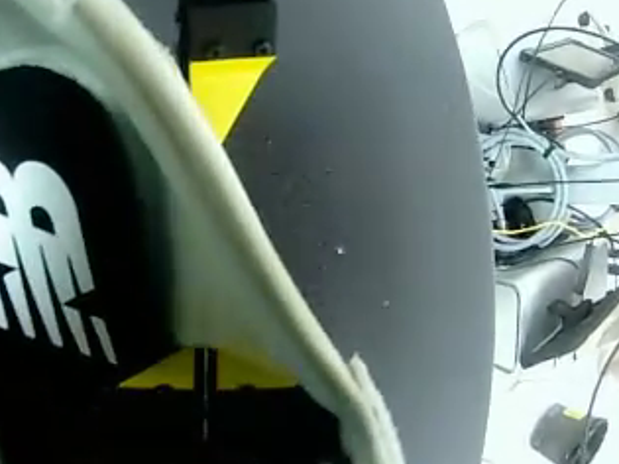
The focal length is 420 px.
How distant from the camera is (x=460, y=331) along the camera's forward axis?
0.598ft

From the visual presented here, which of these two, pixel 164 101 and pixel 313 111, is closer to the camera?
pixel 164 101

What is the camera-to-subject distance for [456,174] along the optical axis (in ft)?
0.57

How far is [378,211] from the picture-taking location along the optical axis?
160mm

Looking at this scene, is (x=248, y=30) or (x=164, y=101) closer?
(x=164, y=101)

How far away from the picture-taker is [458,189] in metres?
0.17

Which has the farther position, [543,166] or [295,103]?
[543,166]

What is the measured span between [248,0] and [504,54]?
0.85 meters

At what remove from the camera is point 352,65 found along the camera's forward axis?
15.3cm

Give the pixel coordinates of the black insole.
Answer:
(26, 256)

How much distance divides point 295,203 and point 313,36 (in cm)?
6.4

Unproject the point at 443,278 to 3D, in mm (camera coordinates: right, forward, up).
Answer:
(59, 175, -20)

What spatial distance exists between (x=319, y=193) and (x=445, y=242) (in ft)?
0.21

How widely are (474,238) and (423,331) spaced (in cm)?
4.7

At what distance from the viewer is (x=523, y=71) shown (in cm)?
78.4

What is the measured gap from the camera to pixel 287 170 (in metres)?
0.14

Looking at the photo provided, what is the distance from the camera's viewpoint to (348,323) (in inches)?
6.26

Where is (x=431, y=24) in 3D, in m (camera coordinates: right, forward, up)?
(0.061, 0.167, 0.091)
